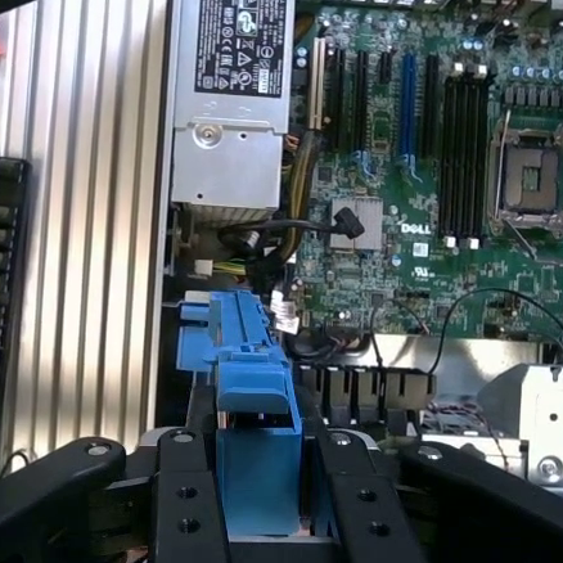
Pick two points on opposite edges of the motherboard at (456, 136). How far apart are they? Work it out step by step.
True size ≈ 25.7 cm
Opposite edges: (456, 10), (456, 298)
Apparent size = 298 - 10 = 288 px
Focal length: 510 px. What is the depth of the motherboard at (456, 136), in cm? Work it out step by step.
Depth = focal length * true size / apparent size = 510 * 25.7 / 288 = 45.5 cm
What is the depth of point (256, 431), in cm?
11.6
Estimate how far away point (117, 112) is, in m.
0.461
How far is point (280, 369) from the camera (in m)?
0.126
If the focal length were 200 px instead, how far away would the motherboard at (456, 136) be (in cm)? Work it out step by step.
Depth = focal length * true size / apparent size = 200 * 25.7 / 288 = 17.8 cm
